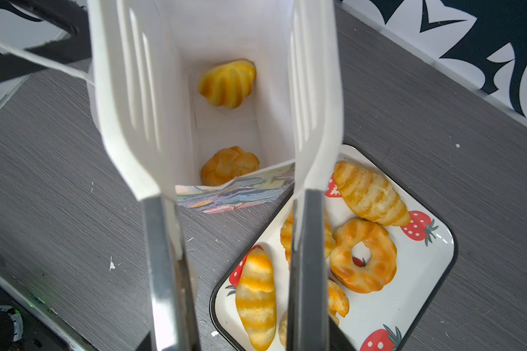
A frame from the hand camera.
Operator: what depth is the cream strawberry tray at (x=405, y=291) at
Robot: 374 millimeters
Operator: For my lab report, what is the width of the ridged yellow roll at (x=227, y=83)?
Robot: 73 millimeters
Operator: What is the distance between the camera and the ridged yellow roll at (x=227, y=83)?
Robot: 334 millimeters
